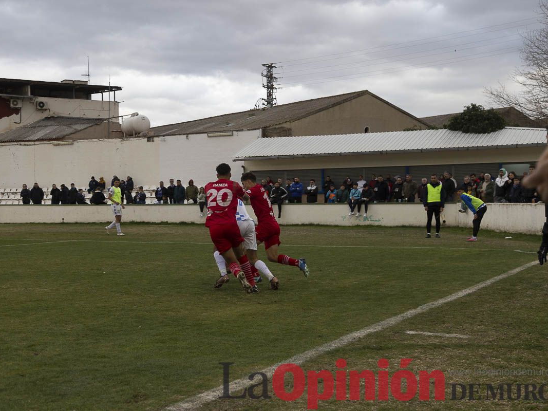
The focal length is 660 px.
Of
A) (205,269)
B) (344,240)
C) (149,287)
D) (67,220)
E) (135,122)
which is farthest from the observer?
(135,122)

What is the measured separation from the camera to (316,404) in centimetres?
478

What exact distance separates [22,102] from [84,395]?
2125 inches

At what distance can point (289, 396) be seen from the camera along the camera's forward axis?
4.94 m

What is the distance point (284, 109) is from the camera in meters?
46.8

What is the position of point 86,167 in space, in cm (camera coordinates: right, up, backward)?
(-1285, 258, -4545)

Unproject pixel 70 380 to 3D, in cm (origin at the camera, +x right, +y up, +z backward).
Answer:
(-165, -142, -538)

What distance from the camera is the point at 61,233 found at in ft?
84.1

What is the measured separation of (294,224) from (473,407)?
77.6 feet

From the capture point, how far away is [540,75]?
115 ft

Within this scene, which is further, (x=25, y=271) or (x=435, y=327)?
(x=25, y=271)

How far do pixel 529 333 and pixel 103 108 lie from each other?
5588cm

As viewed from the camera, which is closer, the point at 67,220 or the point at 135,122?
the point at 67,220

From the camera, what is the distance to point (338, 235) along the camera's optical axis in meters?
22.8

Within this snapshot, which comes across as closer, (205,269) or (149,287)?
(149,287)

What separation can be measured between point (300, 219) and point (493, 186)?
317 inches

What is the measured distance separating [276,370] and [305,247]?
41.4 ft

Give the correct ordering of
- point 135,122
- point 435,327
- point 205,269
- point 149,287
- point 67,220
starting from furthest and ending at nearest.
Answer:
point 135,122 > point 67,220 > point 205,269 > point 149,287 > point 435,327

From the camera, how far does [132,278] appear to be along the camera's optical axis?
1219cm

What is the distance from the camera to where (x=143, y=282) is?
11.6 m

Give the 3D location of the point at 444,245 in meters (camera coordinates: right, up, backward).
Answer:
(4.68, -1.09, -18.27)

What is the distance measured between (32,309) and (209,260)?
6.35 metres

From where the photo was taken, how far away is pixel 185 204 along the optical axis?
3006cm
